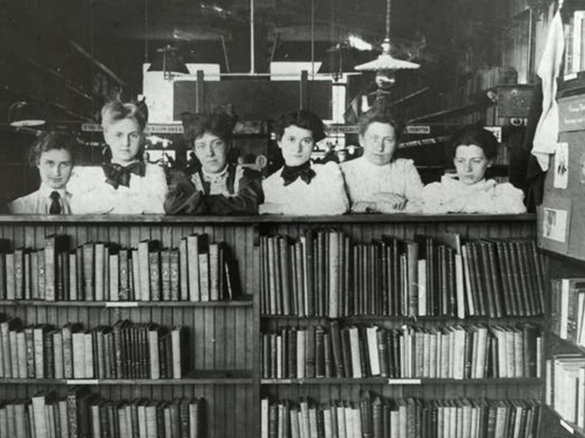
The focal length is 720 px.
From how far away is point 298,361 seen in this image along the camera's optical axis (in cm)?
374

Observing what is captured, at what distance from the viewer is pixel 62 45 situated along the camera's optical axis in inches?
173

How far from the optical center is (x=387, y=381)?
12.3ft

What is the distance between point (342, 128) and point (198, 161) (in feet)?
2.81

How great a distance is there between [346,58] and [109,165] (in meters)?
1.58

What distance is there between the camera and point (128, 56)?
170 inches

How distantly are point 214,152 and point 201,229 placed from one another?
46 cm

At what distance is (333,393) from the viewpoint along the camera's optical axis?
3962 mm

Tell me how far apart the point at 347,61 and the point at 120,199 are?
1.61m

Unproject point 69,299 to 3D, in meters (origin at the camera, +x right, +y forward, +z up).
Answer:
(-1.15, 3.70, -0.42)

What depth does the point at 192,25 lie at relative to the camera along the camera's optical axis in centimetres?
445

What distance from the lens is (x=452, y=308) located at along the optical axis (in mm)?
3756

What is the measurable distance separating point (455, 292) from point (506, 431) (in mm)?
756

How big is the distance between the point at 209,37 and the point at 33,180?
1.40 meters

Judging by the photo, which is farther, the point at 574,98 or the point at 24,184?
the point at 24,184

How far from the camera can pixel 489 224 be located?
3.97m

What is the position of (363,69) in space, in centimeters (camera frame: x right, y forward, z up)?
(41, 421, 87)

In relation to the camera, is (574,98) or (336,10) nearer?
(574,98)

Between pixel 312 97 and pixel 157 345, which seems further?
pixel 312 97

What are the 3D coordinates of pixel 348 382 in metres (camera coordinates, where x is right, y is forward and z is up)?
(0.29, 3.70, -0.84)

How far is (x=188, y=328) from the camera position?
3.93m
